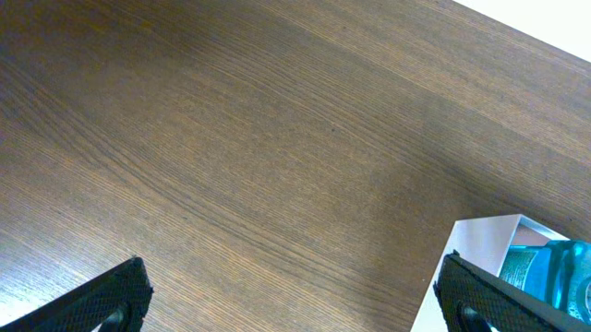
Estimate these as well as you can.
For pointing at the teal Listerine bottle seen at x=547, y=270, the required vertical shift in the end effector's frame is down.
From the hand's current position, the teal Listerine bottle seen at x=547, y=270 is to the right.
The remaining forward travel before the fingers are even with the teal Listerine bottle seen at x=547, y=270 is 9.8 centimetres.
